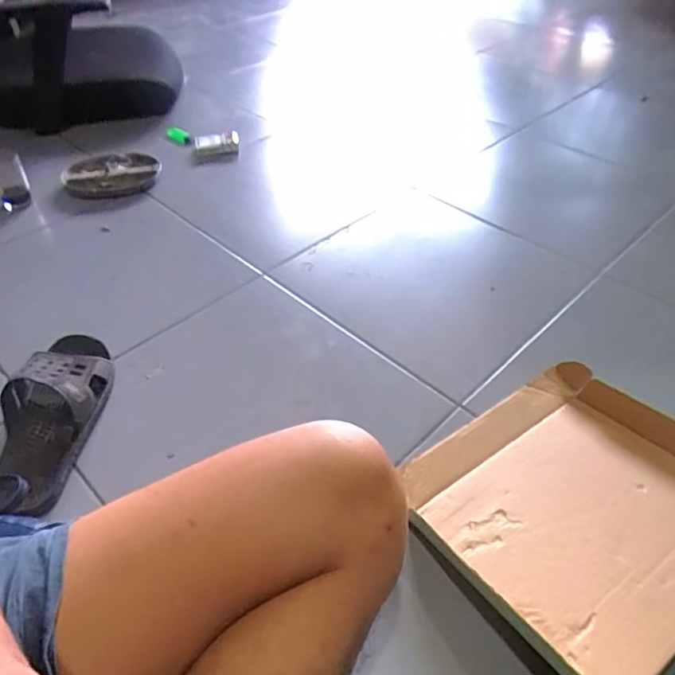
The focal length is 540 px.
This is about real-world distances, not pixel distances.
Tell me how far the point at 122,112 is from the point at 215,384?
37.82 inches

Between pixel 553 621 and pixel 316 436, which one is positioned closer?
pixel 316 436

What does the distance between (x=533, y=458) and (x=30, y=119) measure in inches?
54.83

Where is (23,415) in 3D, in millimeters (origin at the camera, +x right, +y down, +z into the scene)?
(-386, 95, 665)

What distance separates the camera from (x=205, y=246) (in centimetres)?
98.5

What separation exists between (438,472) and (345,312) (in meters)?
0.37

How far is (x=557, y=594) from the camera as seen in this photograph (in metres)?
0.51

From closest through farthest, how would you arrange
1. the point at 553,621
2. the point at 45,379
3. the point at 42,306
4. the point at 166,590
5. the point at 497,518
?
1. the point at 166,590
2. the point at 553,621
3. the point at 497,518
4. the point at 45,379
5. the point at 42,306

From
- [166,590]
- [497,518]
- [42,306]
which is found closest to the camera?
[166,590]

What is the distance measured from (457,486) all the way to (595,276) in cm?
49.1

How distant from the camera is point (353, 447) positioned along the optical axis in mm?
409

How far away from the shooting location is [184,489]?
1.368 ft

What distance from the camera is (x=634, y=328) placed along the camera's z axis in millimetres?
876

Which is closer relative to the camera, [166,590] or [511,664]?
[166,590]

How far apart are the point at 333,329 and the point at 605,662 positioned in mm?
512

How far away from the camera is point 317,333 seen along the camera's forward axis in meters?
0.81

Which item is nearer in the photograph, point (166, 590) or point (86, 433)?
point (166, 590)

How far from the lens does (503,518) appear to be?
23.12 inches

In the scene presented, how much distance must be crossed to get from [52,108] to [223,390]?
1044mm

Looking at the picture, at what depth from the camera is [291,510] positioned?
38.9 centimetres

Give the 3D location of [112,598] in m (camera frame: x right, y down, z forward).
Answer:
(-0.156, 0.181, 0.375)

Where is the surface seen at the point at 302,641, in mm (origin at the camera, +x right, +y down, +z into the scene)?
(-24, 207, 368)

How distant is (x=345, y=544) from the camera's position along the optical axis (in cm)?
38.7
